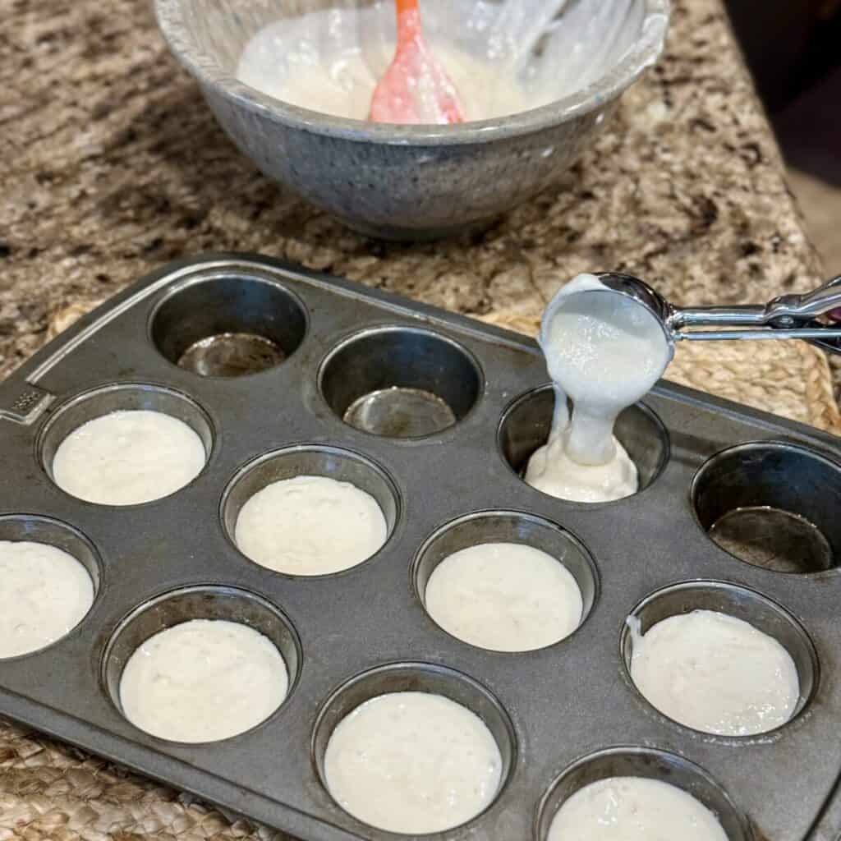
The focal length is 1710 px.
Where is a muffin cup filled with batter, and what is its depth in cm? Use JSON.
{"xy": [413, 748], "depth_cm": 60.8}
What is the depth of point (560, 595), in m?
0.657
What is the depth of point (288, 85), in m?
0.825
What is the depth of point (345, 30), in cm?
84.8
